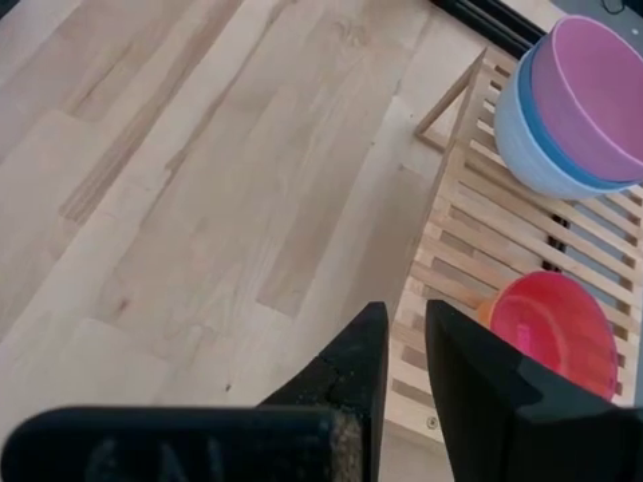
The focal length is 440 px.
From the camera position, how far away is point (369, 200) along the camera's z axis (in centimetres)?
55.4

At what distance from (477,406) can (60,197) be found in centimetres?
48.8

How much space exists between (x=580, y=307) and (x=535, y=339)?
4.6cm

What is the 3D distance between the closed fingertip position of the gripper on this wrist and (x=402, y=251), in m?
0.448

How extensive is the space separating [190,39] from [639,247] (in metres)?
0.575

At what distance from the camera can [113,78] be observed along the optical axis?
1.669 ft

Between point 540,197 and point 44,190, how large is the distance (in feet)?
1.622

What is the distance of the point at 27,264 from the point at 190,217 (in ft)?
0.503

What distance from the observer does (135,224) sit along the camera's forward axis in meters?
0.471

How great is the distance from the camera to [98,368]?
1.390 feet

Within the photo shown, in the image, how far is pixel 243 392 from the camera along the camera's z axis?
45.0 cm

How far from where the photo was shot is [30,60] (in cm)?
49.0

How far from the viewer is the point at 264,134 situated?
0.541 meters

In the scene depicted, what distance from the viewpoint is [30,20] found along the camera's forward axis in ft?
1.650

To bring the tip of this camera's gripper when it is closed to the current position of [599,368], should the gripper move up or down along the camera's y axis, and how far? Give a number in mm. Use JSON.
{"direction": "down", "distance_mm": 84}

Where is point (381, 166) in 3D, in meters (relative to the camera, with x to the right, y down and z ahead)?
(0.080, -0.099, 0.574)

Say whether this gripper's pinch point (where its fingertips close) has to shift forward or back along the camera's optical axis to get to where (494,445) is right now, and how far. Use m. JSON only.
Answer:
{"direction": "back", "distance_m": 0.044}

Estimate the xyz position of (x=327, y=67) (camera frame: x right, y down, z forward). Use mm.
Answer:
(10, -237, 595)

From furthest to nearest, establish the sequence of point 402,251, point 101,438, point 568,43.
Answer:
point 402,251 > point 568,43 > point 101,438

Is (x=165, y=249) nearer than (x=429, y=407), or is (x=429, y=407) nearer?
(x=429, y=407)

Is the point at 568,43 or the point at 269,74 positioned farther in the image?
the point at 269,74

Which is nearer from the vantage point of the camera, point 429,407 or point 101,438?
point 101,438

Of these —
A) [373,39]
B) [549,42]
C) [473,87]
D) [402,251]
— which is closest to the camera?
[549,42]

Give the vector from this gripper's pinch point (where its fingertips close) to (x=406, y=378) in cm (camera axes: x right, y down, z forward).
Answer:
(4.5, 8.6, 21.9)

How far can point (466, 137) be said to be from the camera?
0.412 meters

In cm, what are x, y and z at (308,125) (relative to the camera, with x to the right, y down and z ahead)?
(-1.5, -14.9, 56.1)

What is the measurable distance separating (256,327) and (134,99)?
29.1cm
